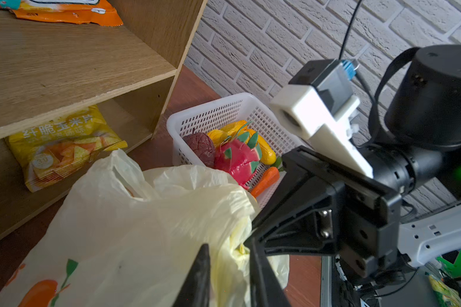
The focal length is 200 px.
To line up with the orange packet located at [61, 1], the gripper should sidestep left.
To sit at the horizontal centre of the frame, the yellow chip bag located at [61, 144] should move right.
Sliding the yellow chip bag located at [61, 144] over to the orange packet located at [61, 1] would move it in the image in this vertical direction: up.
